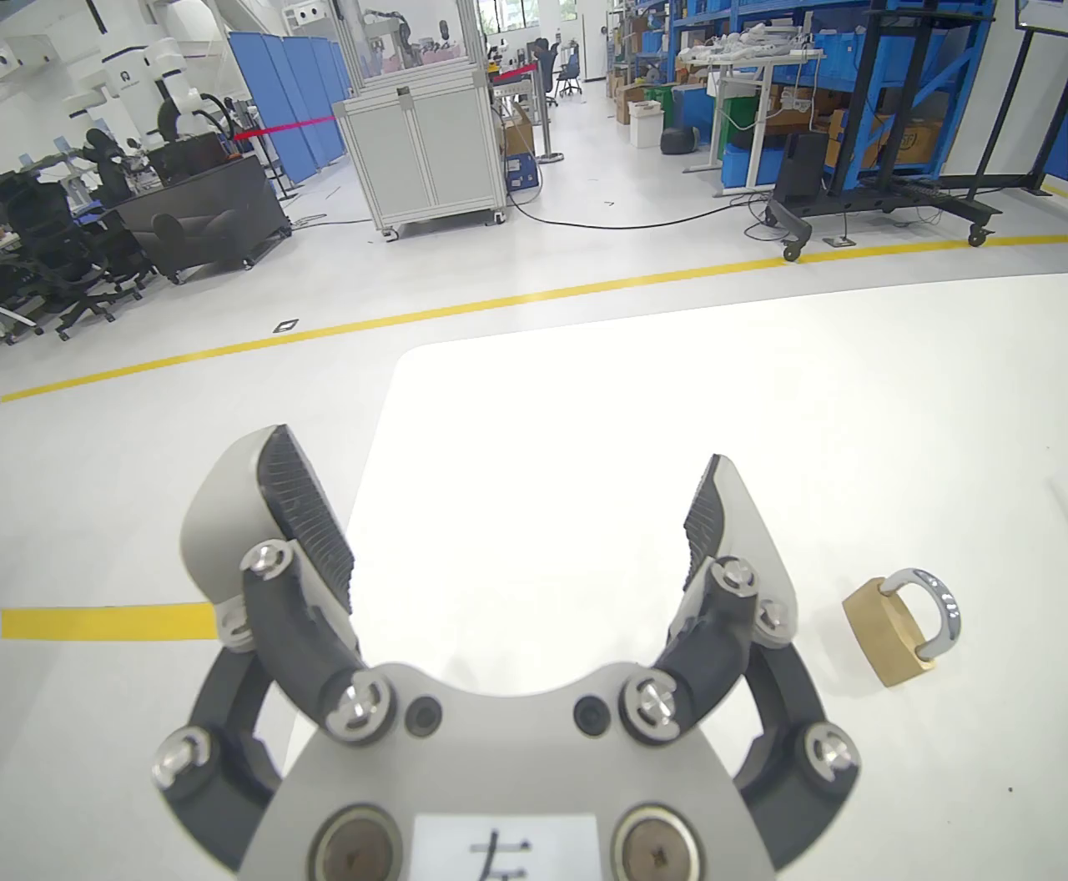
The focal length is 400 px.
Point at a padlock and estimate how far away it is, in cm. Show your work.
Position in the image: (884, 625)
Edge pixels: (885, 578), (931, 669)
Size in pixels = sqrt((931 - 885)^2 + (669 - 578)^2) = 102 px
Actual size ≈ 4.4 cm
Depth = focal length * actual size / size in pixels = 400 * 4.4 / 102 = 17.3 cm
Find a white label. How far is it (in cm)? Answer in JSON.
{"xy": [450, 848], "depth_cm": 4.6}
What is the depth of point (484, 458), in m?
0.331
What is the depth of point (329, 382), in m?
1.618
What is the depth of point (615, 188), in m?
2.727
